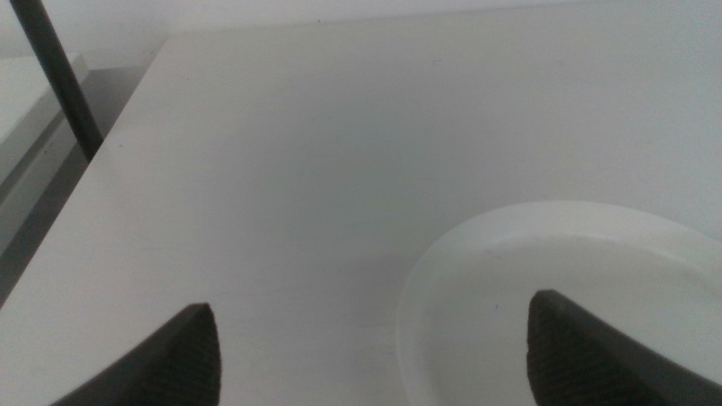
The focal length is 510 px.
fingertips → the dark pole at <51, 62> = 35.9 centimeters
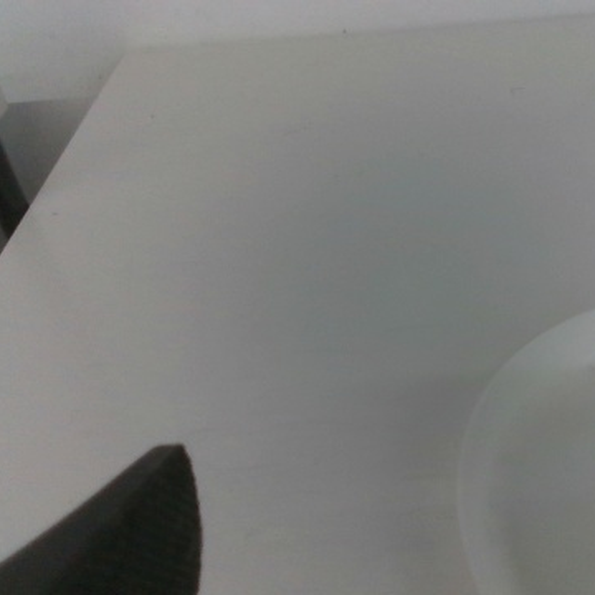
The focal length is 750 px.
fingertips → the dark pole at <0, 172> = 37.2 centimeters
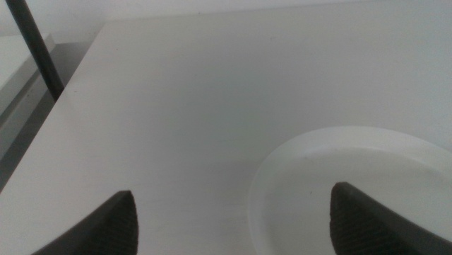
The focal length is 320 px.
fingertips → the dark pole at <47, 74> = 36.9 centimeters
